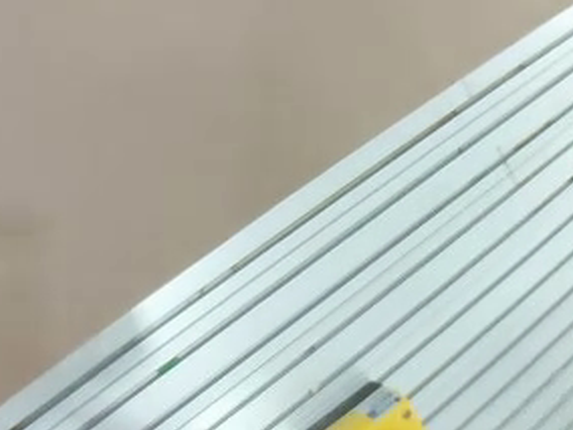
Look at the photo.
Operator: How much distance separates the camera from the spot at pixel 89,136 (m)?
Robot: 0.379 m.
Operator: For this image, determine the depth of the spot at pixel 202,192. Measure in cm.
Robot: 40.3 cm.
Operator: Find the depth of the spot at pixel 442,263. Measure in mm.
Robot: 623 mm.
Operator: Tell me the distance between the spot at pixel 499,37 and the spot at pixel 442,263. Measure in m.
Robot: 0.220 m.
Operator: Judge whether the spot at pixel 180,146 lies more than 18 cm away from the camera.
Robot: Yep.
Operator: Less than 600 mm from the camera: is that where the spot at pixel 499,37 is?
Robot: Yep.
